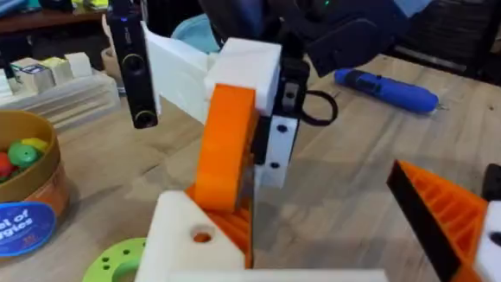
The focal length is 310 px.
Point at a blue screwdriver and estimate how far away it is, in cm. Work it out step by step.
Location: (387, 91)
Opposite edges: (334, 76), (438, 105)
Span in pixels = sqrt((438 - 334)^2 + (105 - 76)^2) = 108 px
Actual span ≈ 20.5 cm
Distance = focal length * actual span / span in pixels = 310 * 20.5 / 108 = 58.8 cm
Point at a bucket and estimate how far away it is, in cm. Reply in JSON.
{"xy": [12, 199], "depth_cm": 26.3}
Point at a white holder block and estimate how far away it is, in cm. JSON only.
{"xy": [193, 251], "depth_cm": 15.6}
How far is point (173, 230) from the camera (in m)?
0.167
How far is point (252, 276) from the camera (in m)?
0.128
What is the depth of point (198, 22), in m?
0.677
